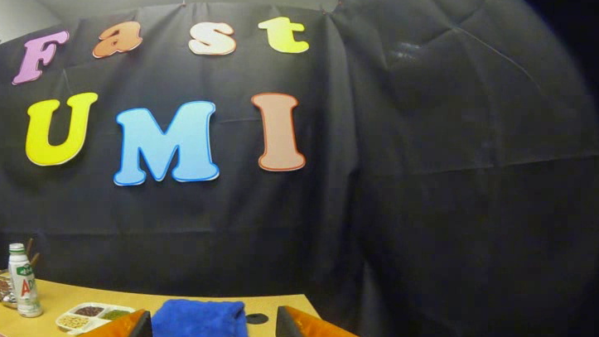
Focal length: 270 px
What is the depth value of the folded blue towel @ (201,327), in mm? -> 351
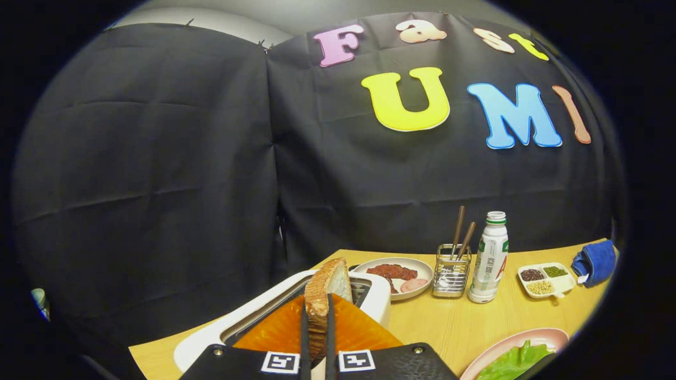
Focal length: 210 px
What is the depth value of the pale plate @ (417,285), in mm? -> 395
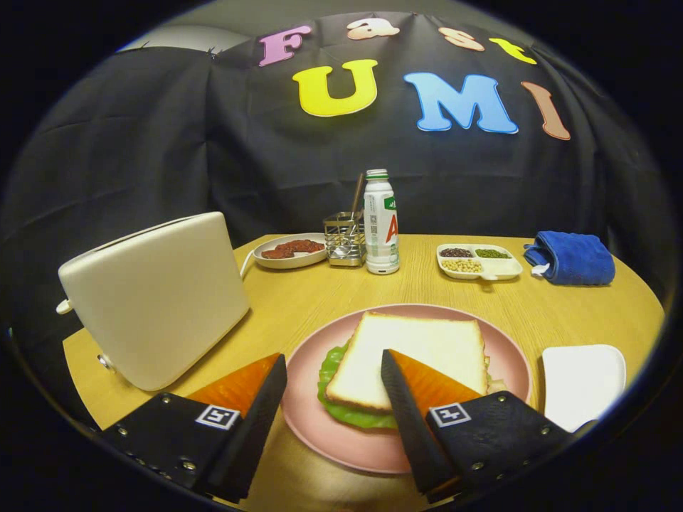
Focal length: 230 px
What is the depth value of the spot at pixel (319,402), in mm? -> 147
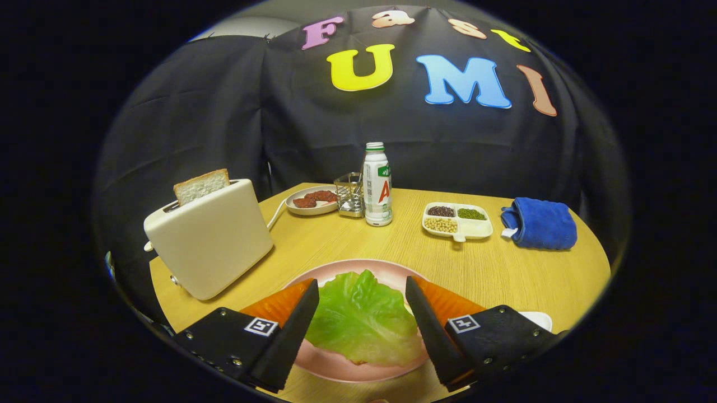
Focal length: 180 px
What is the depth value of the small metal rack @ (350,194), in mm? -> 457
